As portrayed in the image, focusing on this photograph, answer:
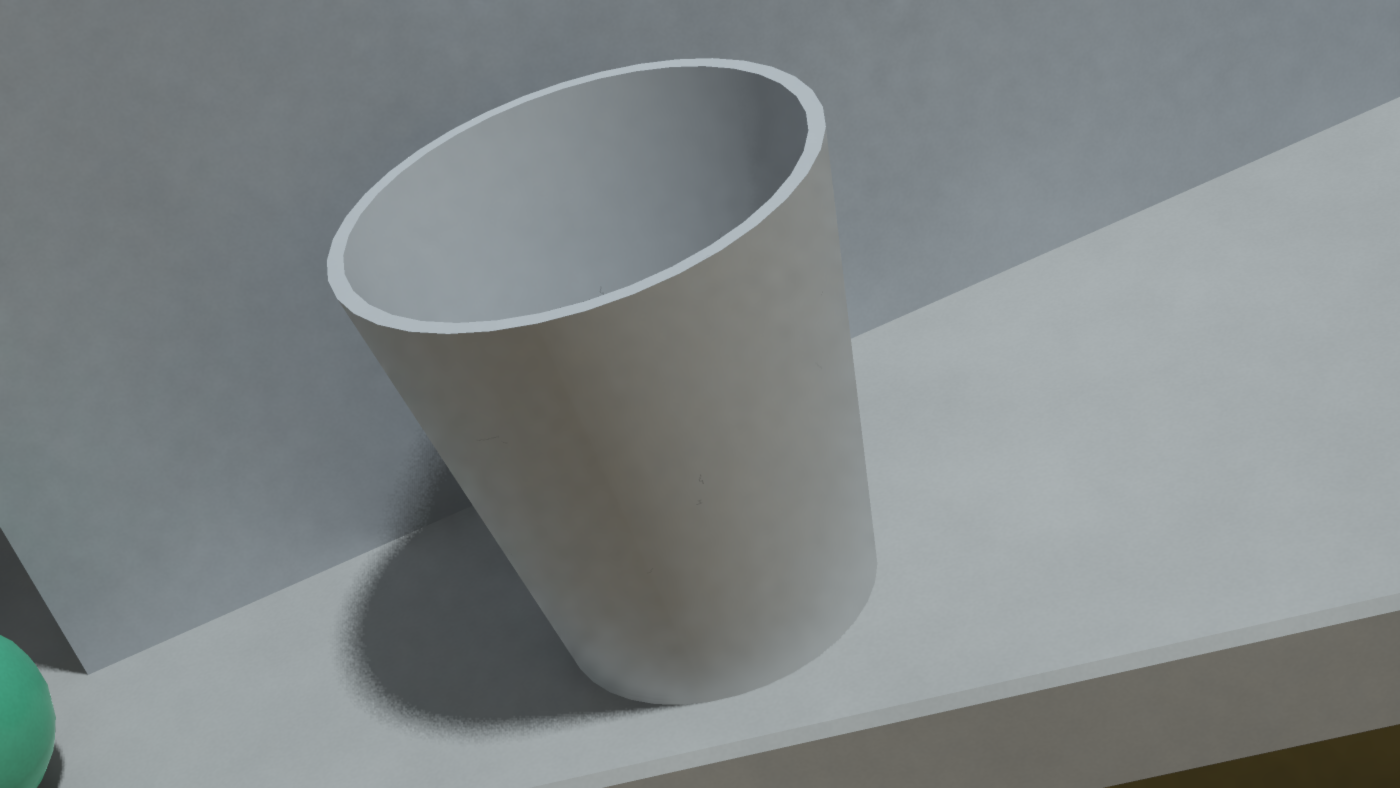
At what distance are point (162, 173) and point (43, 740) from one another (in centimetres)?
11.2

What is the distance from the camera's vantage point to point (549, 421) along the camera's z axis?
0.331 meters

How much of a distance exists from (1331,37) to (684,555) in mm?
218

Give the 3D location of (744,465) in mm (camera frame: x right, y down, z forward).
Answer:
(7, 12, 344)

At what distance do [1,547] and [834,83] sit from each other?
0.758 feet

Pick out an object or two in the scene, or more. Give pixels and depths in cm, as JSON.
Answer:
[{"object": "cup", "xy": [649, 394], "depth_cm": 32.8}]

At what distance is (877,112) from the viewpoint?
0.441 m

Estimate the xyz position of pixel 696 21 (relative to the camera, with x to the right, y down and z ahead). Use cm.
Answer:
(-0.1, -7.6, 41.9)

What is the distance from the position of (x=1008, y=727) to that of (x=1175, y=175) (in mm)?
165

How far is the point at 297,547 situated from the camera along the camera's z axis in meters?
0.444

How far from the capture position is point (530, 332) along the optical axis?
31.8 cm

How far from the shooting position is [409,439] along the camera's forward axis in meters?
0.441

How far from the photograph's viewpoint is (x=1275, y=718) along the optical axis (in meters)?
0.361

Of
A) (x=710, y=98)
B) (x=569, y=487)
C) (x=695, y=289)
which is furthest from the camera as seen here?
(x=710, y=98)

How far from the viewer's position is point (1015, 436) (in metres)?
0.417

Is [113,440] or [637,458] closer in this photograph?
[637,458]

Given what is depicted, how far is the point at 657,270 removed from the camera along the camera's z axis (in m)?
0.404

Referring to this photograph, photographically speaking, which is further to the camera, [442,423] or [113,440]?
[113,440]
